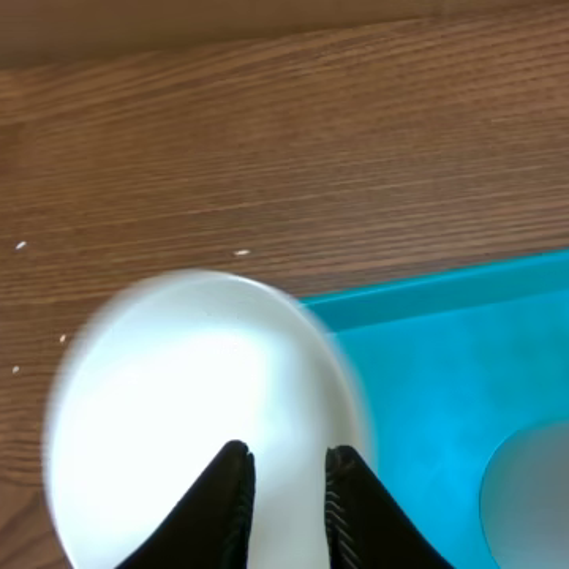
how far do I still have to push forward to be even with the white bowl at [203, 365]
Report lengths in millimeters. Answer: Around 94 mm
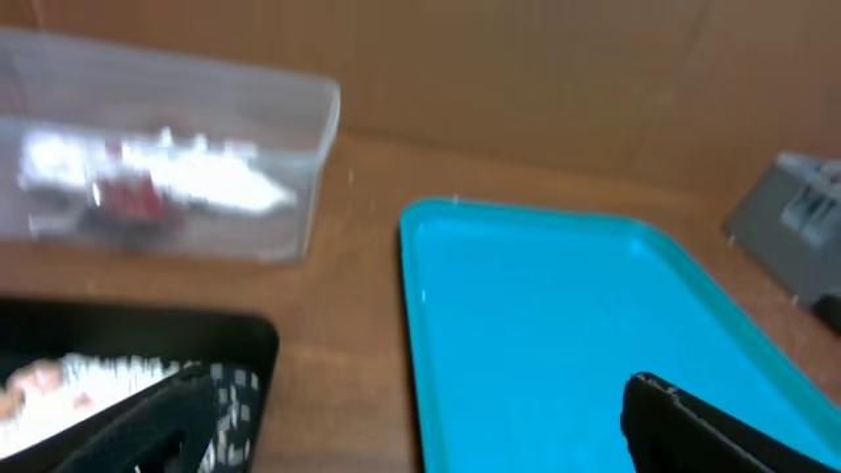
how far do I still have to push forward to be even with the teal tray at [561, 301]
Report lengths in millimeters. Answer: Around 237 mm
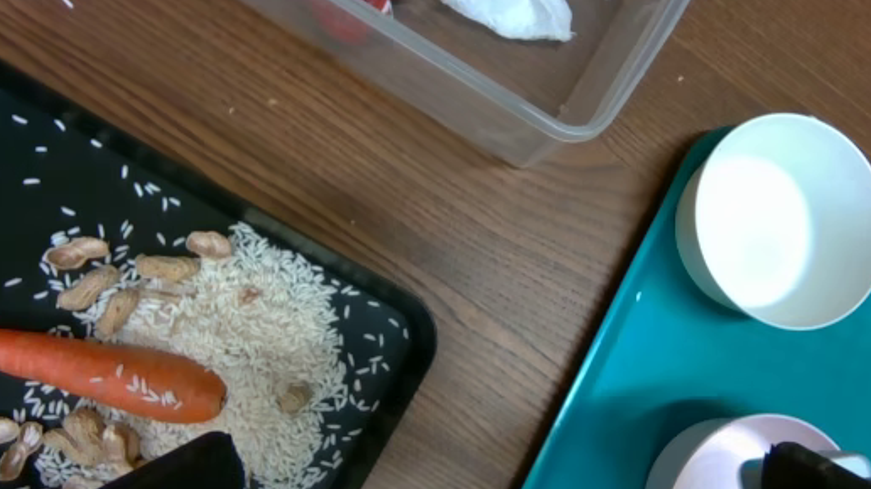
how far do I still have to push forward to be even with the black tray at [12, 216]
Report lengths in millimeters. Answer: Around 179 mm
